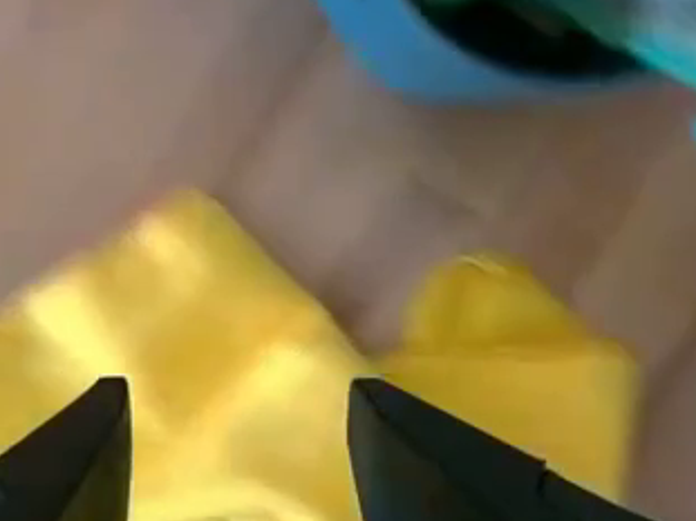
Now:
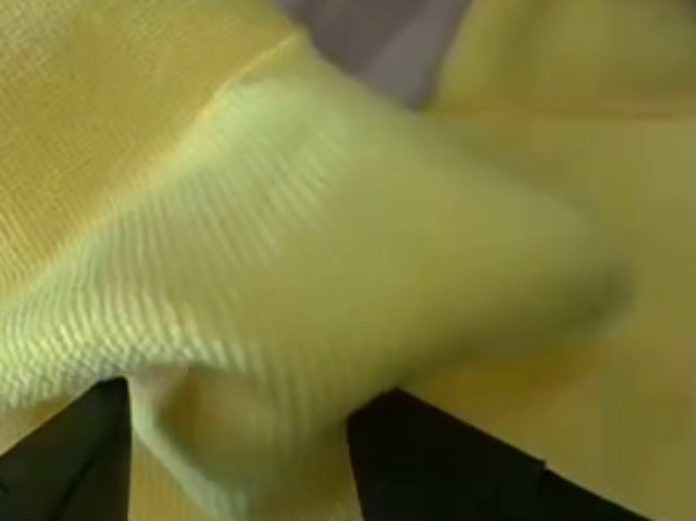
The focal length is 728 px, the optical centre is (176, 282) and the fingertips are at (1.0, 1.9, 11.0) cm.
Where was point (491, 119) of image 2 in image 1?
[435, 363]
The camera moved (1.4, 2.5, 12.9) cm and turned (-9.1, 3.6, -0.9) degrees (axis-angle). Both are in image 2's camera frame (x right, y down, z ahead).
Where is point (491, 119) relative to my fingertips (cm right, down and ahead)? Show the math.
In image 1: (435, 363)
Lens distortion: small
Corrected for the turn = (435, 363) rotated by (9.1, -3.6, 0.9) degrees = (383, 250)
Shift in y = 250 − 119 = 131 px
Pixels from centre = 250 − 282 = -32 px
Depth = (focal length × move down − pixels from centre × move ahead) / shift = (728 × 2.5 − (-32) × 12.9) / 131 = (1820 − (-412.8)) / 131 = 2232.8 / 131 = 17.0 cm
Right of the camera = (x − centre x) × depth / focal length = (491 − 176) × 17.0 / 728 = 7.4 cm
Down from the camera = (y − centre y) × depth / focal length = (119 − 282) × 17.0 / 728 = -3.8 cm
Offset = (right, down, depth) − fingertips = (7.4, -3.8, 17.0) − (1.0, 1.9, 11.0) = (6.4, -5.7, 6.0) cm
Would the fingertips close on that exact spot? no
